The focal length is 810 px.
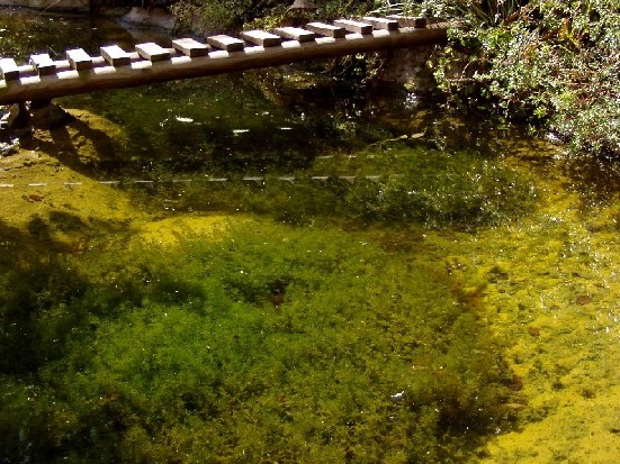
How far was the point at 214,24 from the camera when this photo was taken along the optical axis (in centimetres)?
780

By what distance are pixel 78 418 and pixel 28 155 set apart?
2611 mm

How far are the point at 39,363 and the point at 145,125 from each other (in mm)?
2780

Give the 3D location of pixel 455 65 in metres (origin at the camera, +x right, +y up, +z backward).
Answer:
(1.15, 1.32, -6.40)

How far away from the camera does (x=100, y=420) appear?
9.47 ft

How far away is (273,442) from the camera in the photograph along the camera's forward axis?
2792mm

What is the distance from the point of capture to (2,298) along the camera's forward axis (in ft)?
11.9

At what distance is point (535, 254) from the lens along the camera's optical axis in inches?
158

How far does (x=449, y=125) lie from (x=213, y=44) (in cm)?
179

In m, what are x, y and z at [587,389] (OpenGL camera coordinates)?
(1.04, -0.59, -3.06)

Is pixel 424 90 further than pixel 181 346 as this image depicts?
Yes

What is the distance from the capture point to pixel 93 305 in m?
3.57

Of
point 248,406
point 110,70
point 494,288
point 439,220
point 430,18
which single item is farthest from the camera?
point 430,18

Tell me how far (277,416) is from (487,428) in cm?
74

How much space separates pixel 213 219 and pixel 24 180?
48.6 inches

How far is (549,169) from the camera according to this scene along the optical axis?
504 centimetres

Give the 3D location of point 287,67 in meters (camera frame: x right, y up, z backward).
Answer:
(-0.20, 1.47, -7.23)

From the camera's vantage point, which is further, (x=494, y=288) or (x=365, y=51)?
(x=365, y=51)

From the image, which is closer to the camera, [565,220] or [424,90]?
[565,220]

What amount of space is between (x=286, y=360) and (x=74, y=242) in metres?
1.46

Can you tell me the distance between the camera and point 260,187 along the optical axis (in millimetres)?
4783

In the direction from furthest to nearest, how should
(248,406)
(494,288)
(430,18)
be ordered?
1. (430,18)
2. (494,288)
3. (248,406)

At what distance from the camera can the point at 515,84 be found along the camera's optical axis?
5.22 metres
